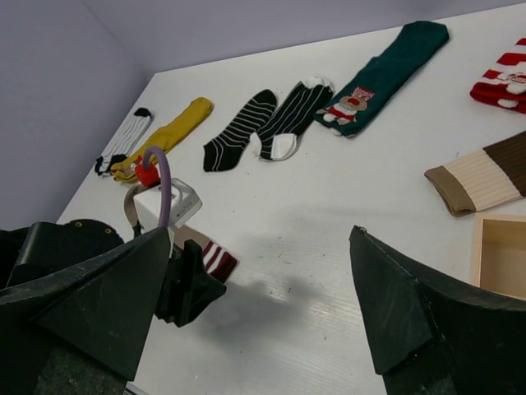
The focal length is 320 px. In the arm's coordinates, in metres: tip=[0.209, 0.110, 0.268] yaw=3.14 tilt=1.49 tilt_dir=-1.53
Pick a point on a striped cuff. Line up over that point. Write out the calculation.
Striped cuff: pixel (486, 178)
Where the gripper would land: (376, 339)
Offset right in the picture ≈ 0.158 m
Offset up in the picture ≈ 0.161 m
Picture right, in the arm's axes = (cos(yaw), sin(yaw)) = (cos(3.14), sin(3.14)) = (-1.000, 0.002)
Picture up, in the arm's axes = (-sin(yaw), cos(yaw)) = (-0.002, -1.000)
Move = offset right · picture right + offset up · picture up = 0.158 · (-1.000, 0.002) + 0.161 · (-0.002, -1.000) = (-0.158, -0.161) m
Goal = tip + move = (0.209, 0.110) + (-0.158, -0.161) = (0.051, -0.051) m
Distance to move = √((-0.158)² + (-0.161)²) = 0.226 m
Lined up before moving (within 0.02 m)? 0.226 ≥ 0.02, so no
